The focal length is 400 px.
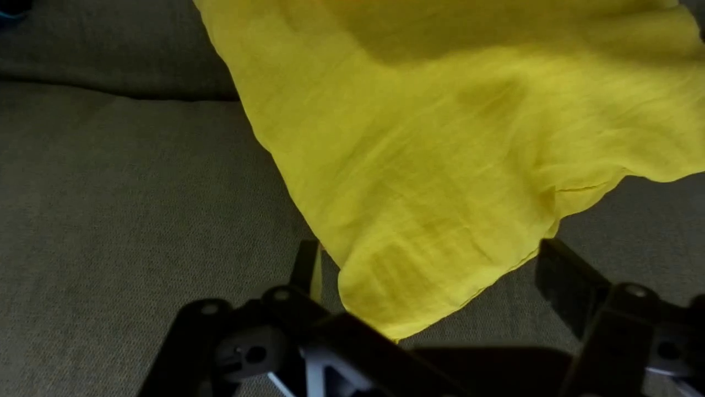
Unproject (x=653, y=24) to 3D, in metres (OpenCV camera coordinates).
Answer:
(0.195, -0.115, 0.264)

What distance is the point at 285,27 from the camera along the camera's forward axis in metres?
0.313

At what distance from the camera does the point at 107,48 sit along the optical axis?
54.1cm

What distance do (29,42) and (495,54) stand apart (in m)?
0.598

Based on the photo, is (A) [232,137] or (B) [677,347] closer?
(B) [677,347]

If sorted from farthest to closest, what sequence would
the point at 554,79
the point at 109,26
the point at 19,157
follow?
1. the point at 109,26
2. the point at 19,157
3. the point at 554,79

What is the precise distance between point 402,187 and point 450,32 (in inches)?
4.24

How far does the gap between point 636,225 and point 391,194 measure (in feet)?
1.284

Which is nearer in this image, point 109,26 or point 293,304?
point 293,304

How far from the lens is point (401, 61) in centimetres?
26.6

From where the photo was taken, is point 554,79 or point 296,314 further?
point 554,79

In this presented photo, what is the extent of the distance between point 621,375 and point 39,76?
2.359 feet

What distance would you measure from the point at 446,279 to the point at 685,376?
0.658 ft

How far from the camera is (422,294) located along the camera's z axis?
0.320 metres

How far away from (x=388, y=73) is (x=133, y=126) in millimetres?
380

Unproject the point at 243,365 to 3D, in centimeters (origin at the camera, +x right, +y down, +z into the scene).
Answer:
(-3.1, 4.6, 11.3)

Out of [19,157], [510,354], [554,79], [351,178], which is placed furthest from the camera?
[19,157]

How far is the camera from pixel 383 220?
305 millimetres

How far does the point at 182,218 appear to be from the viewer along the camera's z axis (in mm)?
440

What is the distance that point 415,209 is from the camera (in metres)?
0.296

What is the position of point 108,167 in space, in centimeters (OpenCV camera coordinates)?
(-28.1, -3.8, 46.2)

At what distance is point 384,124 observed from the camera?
0.285 m

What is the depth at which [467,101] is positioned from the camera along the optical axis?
26.4cm
